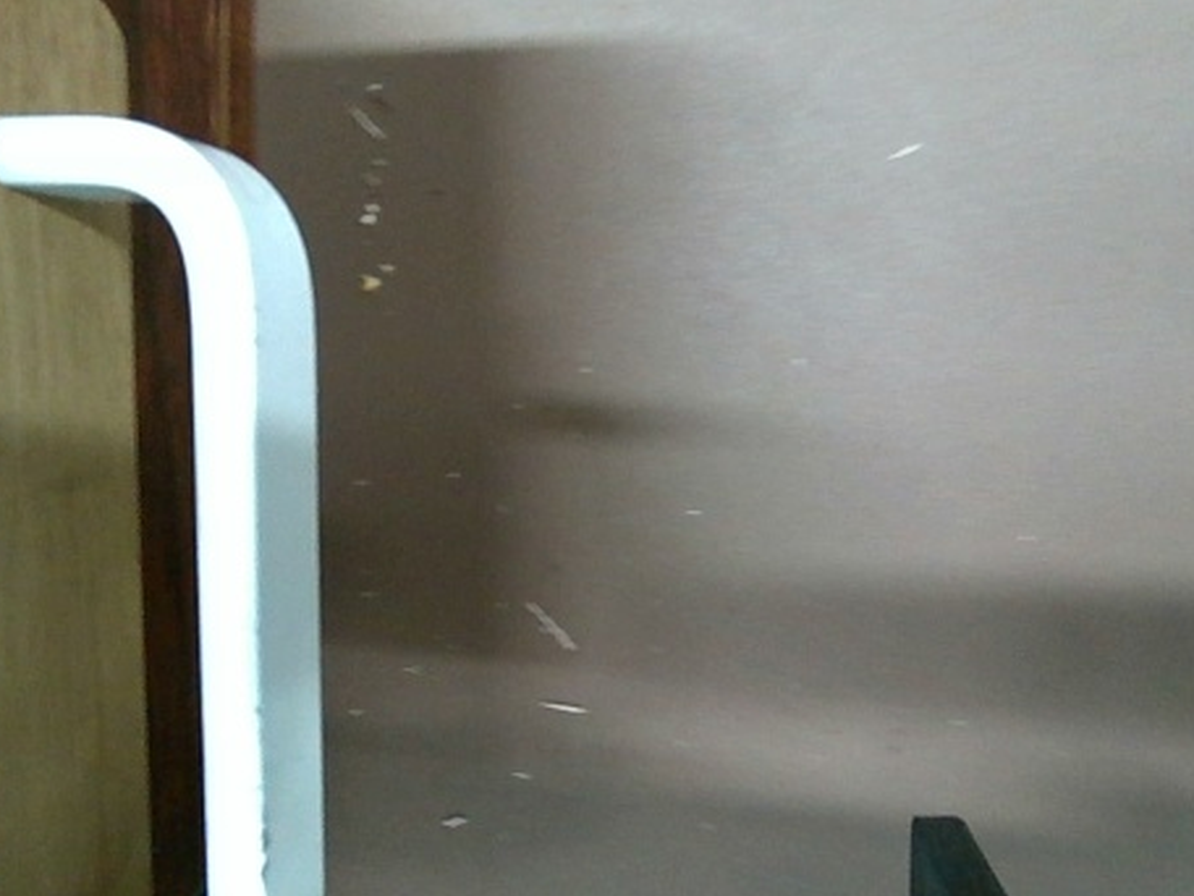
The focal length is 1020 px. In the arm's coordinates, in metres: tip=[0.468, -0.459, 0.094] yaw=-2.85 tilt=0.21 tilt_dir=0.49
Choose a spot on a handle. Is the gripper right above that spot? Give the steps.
Handle: pixel (255, 614)
Going straight down, the gripper lands at: (724, 655)
Error right in the picture ~ -0.022 m
Error up in the picture ~ 0.055 m
Picture right, in the arm's axes = (cos(yaw), sin(yaw)) = (cos(-2.85), sin(-2.85)) = (-0.958, -0.287)
Picture up, in the arm's axes = (-sin(yaw), cos(yaw)) = (0.287, -0.958)
Move = error right * picture right + error up * picture up = -0.022 * (-0.958, -0.287) + 0.055 * (0.287, -0.958) = (0.037, -0.046) m
New position = tip + move = (0.468, -0.459) + (0.037, -0.046) = (0.505, -0.505) m
Distance to move = sqrt(0.037**2 + (-0.046)**2) = 0.059 m
Lined up (within 0.02 m)? 0.059 >= 0.02, so no
